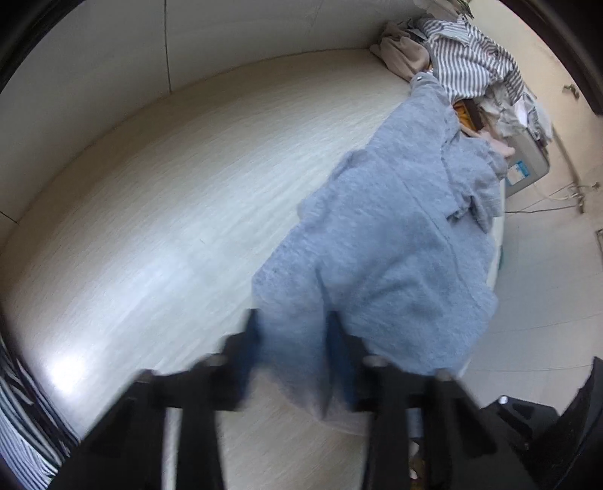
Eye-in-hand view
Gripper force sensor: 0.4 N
How far away does the pale wood-grain table at (151, 196) sit from the point where this was shot? Answer in mm.
~140 millimetres.
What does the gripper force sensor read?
The gripper force sensor reads 0.4 N.
Distance between the pale wood-grain table at (151, 196) and the spot at (358, 375) please
Answer in mm.
~168 millimetres.
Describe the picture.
A black gripper is over a grey garment on a pale table, with a pile of other clothes at the far end.
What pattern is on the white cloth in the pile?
Dark stripes
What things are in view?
Grey garment, pile of clothes, table, black gripper, cables
